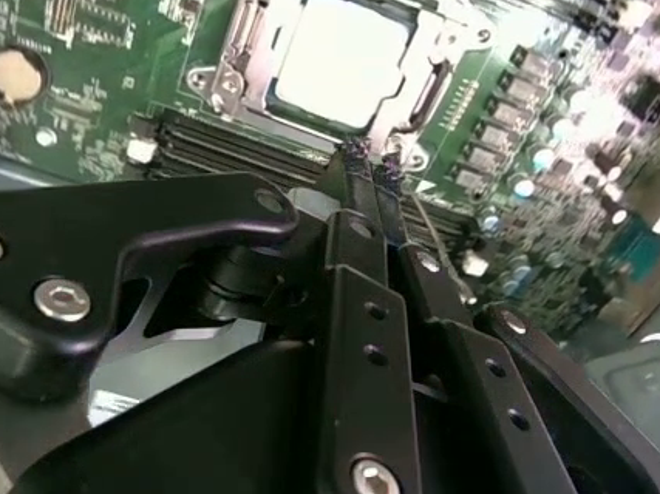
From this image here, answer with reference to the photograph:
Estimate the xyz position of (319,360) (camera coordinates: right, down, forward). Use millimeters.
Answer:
(-1, 15, 81)

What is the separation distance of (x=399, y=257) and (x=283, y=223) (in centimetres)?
2.8

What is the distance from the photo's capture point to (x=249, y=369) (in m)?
0.081

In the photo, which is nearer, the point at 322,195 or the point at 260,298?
the point at 260,298

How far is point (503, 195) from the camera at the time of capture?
0.872ft

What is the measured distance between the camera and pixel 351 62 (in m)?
0.224

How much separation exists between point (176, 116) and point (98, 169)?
4.5 cm

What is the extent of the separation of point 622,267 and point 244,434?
10.10 inches

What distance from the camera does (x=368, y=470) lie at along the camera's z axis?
6.5 cm

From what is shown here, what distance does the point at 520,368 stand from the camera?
0.109 metres

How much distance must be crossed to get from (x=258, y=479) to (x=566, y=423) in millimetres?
58

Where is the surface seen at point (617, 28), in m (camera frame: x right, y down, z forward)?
(0.099, -0.075, 0.210)

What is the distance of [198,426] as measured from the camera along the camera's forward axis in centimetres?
6.9

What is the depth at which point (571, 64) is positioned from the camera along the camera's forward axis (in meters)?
0.234

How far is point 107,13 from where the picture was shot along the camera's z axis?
220 millimetres

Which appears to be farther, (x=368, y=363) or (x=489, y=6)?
(x=489, y=6)

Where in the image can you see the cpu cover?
(248, 27)

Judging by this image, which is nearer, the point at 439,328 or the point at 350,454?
the point at 350,454
